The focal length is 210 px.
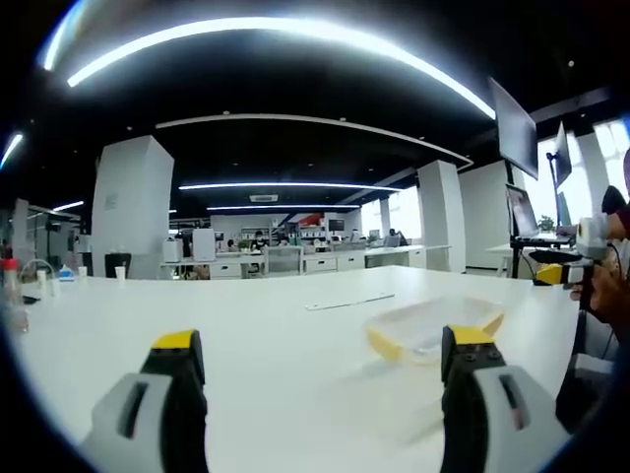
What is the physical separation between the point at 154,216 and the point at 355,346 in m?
3.35

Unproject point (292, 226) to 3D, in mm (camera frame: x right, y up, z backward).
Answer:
(-747, 259, -5794)

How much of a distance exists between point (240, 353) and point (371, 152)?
4.37 metres

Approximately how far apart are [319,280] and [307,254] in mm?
2422

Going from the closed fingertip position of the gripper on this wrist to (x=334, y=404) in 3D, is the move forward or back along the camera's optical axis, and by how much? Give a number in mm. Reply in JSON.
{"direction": "forward", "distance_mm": 58}

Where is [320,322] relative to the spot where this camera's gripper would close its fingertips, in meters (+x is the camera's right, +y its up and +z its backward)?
(0.005, -0.156, -0.337)

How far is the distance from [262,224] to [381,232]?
11.521 ft

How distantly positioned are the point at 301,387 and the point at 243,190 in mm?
5823

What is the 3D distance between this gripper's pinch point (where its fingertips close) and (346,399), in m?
0.16

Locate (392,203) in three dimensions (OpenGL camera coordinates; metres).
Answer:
(2.287, 1.000, -6.180)

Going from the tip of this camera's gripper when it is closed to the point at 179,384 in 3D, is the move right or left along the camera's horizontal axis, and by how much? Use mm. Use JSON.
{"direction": "left", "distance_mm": 51}

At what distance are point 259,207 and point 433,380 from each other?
5.89m

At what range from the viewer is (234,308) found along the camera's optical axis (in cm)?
56.9

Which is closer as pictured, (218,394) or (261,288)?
(218,394)

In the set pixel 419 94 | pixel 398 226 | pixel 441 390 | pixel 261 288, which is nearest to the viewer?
pixel 441 390

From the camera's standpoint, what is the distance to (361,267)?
2.77m

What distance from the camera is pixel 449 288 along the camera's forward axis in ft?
2.02

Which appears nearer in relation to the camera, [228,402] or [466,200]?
[228,402]

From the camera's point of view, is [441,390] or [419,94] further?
[419,94]

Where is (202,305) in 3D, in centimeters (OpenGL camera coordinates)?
(-38.4, -23.1, -57.3)

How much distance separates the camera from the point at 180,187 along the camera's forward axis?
4.57 m

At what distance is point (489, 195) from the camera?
370.3cm

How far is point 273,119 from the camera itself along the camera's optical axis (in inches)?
109.01

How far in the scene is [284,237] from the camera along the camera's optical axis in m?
5.65

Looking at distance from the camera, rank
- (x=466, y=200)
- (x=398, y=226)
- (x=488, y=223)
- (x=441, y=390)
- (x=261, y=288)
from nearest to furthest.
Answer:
(x=441, y=390) < (x=261, y=288) < (x=488, y=223) < (x=466, y=200) < (x=398, y=226)

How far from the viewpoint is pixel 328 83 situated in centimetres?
209.3

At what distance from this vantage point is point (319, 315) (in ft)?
1.67
